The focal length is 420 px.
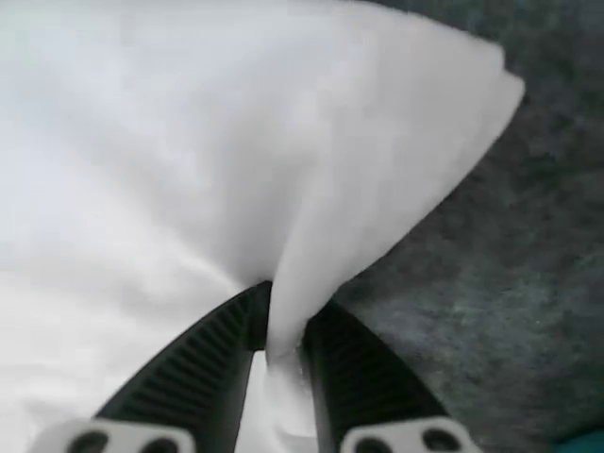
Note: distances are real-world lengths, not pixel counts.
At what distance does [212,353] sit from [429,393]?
4.9 cm

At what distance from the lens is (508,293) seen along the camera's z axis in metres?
0.116

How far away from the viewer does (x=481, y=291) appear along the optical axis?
0.379 ft

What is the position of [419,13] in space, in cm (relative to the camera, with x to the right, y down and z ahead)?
(2.1, -4.2, 8.5)

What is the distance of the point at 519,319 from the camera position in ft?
0.393

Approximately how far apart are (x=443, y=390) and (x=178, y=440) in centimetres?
9.1

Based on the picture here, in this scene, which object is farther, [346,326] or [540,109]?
[346,326]

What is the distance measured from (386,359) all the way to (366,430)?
0.025 metres

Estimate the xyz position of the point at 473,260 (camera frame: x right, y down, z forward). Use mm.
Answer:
(42, 9, 111)

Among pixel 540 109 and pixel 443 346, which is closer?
pixel 540 109

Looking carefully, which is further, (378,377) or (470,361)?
(470,361)

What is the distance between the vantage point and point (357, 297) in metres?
0.117

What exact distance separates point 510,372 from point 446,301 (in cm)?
3.5

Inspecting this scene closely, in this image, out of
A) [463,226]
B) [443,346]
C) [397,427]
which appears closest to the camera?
[397,427]

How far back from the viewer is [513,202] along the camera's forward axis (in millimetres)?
102

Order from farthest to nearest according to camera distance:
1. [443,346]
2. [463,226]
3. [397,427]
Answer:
1. [443,346]
2. [463,226]
3. [397,427]

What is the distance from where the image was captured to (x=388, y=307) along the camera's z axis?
11.9cm

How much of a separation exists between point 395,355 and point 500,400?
0.200ft

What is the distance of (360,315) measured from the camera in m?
0.120

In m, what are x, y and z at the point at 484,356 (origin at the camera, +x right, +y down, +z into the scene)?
(0.052, 0.039, 0.127)

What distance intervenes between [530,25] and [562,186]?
0.038 metres

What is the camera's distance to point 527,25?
3.28 inches

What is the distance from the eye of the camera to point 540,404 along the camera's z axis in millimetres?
137
